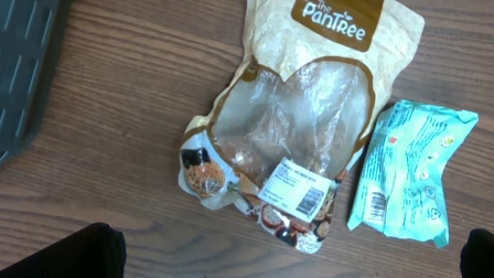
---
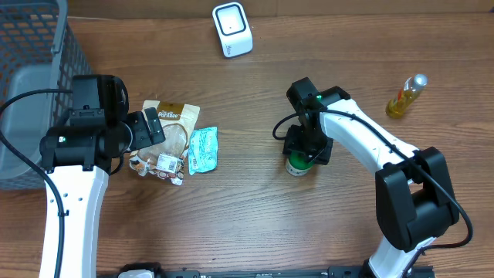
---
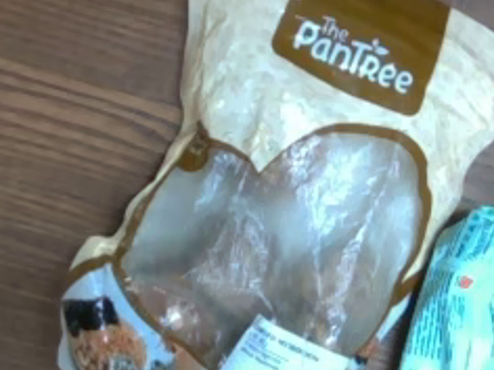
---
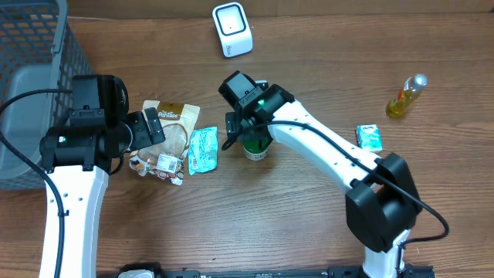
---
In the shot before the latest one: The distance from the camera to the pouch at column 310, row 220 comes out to 11.0 inches.
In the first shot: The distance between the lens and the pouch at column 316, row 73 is 10.7 inches.
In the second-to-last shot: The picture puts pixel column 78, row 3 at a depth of 12.4 inches.
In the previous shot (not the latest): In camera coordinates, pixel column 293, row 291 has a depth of 10.9 inches.
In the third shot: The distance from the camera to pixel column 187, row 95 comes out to 11.6 inches.
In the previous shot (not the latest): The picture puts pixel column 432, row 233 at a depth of 11.7 inches.
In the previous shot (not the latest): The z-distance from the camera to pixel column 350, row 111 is 11.2 inches.
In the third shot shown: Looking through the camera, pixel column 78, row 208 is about 12.1 inches away.
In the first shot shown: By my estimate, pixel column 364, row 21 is 11.0 inches from the camera.
